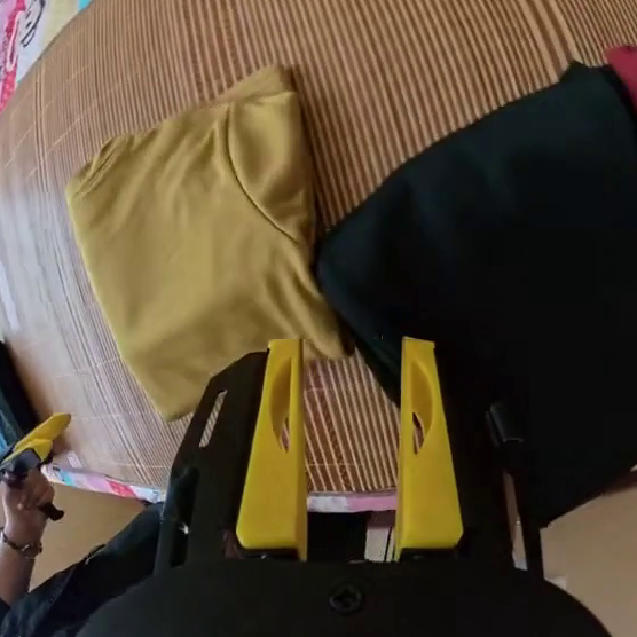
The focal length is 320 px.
### Is point (465,109) out past 8.9 cm from the camera? Yes or no?
yes

### Give the 3D distance separating point (563,108) and point (370,607).
26 cm

### How much further away from here is point (557,105) than point (370,607)?
11 cm

### Which object, point (457,575) or point (563,108), has more distance to the camera?
point (563,108)

### what is distance of point (395,615) to the camera
4 cm

### Depth reading at point (234,571)?
4 cm

